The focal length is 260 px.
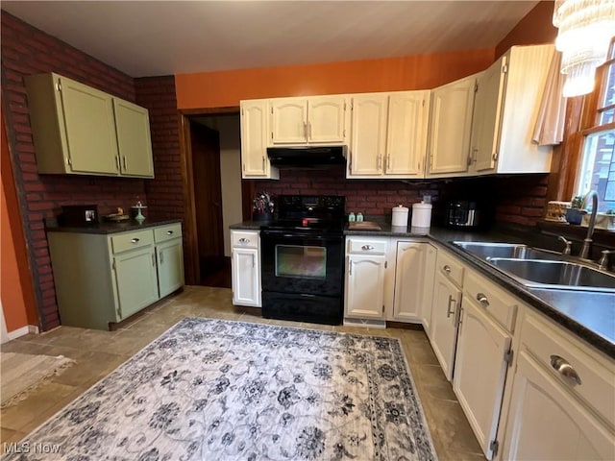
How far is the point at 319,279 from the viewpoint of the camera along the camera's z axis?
2348 millimetres

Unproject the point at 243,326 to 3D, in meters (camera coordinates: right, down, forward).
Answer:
(-0.59, 0.88, 2.38)

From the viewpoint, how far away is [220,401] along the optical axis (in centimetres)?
150

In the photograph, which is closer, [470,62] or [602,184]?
[602,184]

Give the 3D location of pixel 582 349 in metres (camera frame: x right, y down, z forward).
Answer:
(0.74, 0.32, 0.69)

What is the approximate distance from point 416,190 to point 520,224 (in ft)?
3.23

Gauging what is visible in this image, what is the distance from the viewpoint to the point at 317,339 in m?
2.16

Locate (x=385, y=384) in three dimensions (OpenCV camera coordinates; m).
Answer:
(0.50, 0.99, 1.66)

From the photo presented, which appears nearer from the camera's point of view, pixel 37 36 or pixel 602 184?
pixel 602 184

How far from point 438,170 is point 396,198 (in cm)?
55

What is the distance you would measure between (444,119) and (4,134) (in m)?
3.51

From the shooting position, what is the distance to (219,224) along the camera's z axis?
4.26 metres

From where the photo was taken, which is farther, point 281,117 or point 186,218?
point 186,218

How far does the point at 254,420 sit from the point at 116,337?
5.12 feet

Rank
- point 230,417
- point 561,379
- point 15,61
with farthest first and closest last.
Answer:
point 15,61 → point 230,417 → point 561,379

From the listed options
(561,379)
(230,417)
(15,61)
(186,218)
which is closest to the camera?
(561,379)

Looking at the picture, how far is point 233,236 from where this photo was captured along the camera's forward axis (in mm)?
2494

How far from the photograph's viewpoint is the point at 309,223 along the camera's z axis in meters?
2.69

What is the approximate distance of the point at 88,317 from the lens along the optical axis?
2.30 metres

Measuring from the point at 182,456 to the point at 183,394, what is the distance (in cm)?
40

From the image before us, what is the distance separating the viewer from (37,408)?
1.46 meters

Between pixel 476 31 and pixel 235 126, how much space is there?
320cm

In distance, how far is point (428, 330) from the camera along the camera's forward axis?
80.4 inches
